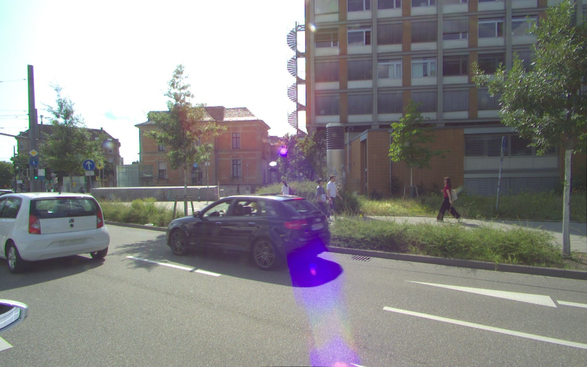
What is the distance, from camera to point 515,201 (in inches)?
499

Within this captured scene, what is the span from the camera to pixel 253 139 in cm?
4653

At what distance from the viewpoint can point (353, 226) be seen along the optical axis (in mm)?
8421

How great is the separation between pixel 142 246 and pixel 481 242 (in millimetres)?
8308

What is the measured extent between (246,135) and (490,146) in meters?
34.0

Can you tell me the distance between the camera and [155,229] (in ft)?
38.0

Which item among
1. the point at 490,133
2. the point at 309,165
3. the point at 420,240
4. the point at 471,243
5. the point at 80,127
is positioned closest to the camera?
the point at 471,243

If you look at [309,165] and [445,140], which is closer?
[445,140]

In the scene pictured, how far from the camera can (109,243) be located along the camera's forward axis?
658 cm

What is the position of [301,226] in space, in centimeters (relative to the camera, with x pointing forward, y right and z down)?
(551, 14, 66)

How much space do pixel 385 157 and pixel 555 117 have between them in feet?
51.9

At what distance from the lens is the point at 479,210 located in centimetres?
1214

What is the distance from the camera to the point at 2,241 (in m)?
5.88

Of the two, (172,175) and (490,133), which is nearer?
(490,133)

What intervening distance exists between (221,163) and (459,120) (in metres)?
32.9

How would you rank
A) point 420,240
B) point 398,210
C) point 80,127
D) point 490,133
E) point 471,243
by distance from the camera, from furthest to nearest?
point 490,133 > point 80,127 > point 398,210 > point 420,240 > point 471,243

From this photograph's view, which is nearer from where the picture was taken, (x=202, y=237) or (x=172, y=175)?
(x=202, y=237)

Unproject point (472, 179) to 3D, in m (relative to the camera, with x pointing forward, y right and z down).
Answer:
(20.35, 12.12, -0.59)

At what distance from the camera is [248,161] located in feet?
153

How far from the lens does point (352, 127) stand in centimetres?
2756

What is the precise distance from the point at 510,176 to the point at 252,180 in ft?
111

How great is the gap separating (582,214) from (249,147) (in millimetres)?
40369

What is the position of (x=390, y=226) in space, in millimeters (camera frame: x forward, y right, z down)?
(7451, 2396, 892)
